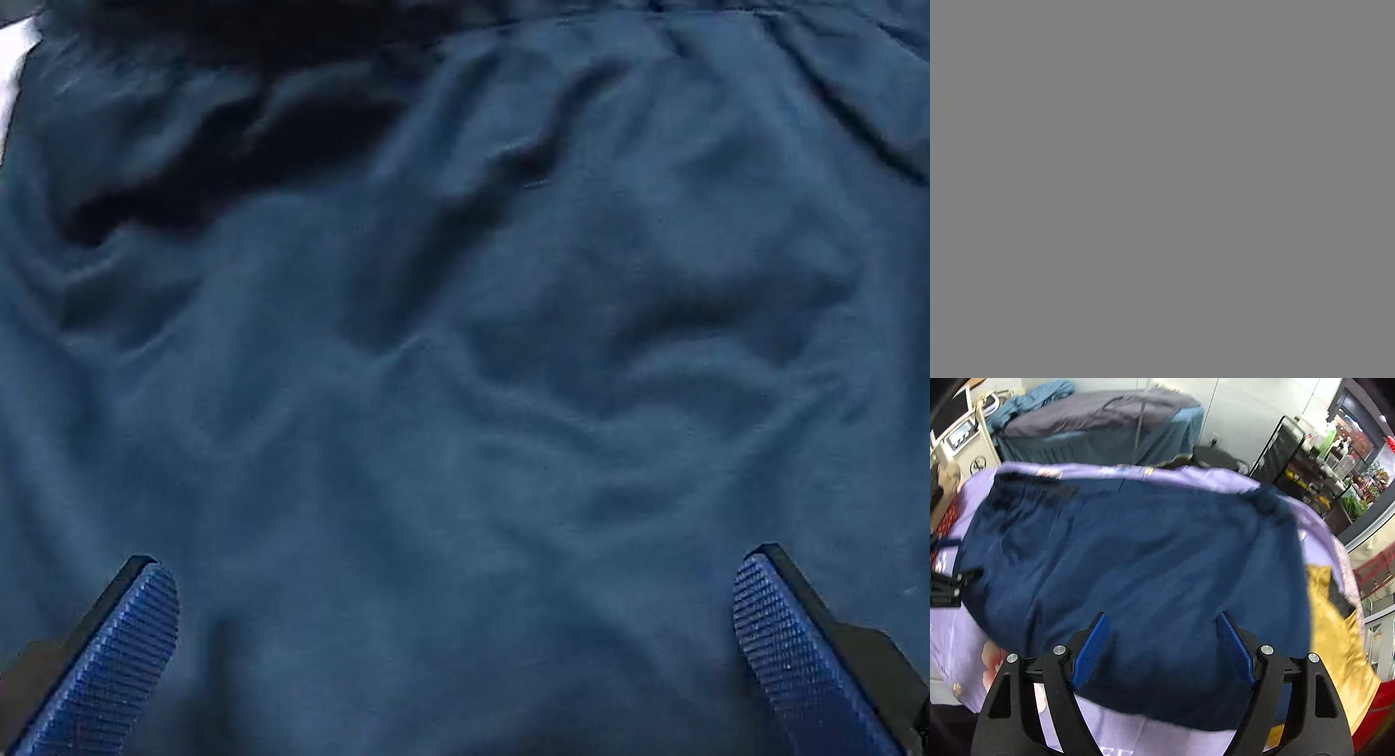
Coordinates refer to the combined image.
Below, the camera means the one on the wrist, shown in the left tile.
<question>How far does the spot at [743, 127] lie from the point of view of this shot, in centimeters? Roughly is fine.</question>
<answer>Around 17 cm.</answer>
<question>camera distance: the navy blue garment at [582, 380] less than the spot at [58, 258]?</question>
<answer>yes</answer>
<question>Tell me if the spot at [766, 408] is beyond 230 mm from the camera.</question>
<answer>no</answer>
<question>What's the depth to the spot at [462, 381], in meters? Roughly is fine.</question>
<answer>0.16 m.</answer>
